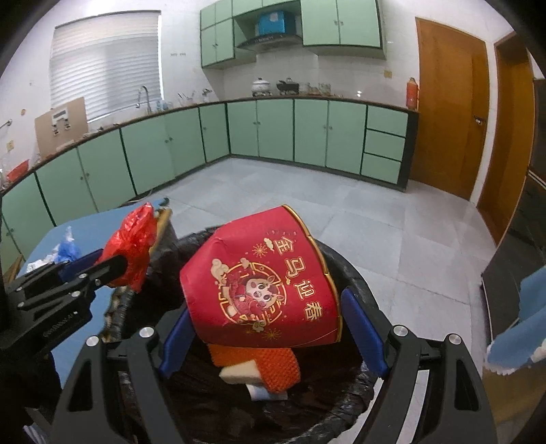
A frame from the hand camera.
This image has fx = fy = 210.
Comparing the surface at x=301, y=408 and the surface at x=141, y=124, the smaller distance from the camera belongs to the surface at x=301, y=408.
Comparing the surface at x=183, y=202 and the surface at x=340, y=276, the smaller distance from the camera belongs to the surface at x=340, y=276.
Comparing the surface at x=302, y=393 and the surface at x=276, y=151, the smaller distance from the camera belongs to the surface at x=302, y=393.
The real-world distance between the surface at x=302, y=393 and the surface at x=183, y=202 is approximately 166.4 centimetres.
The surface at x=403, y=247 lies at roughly 108.6 centimetres from the camera.
